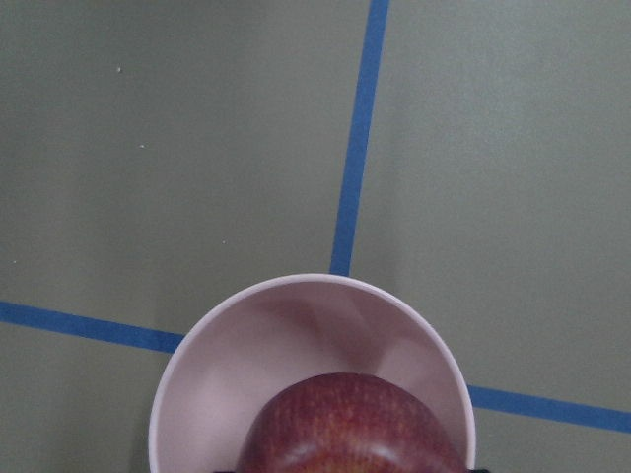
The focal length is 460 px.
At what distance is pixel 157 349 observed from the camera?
0.734ft

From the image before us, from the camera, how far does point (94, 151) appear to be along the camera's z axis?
0.235 metres

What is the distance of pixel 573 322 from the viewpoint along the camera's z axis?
226mm

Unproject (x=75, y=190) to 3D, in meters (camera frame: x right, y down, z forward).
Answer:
(-0.122, -0.024, 0.233)

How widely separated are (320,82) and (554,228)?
140mm

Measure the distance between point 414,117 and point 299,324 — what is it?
121 millimetres

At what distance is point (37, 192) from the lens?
0.233 metres

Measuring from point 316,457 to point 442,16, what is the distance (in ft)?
0.727

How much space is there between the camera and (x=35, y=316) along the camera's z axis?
225mm

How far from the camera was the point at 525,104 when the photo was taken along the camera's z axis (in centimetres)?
23.7

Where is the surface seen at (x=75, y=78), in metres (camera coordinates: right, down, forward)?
(-0.126, -0.084, 0.239)

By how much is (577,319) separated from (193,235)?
196 mm

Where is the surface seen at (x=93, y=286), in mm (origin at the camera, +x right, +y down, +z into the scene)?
(-111, 24, 228)

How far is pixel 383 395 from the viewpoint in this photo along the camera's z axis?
0.502 feet

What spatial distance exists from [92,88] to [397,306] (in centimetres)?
19.1

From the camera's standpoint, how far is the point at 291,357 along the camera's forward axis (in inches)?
8.27

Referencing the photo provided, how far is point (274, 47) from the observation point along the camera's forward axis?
0.240 meters

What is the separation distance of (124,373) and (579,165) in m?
0.250
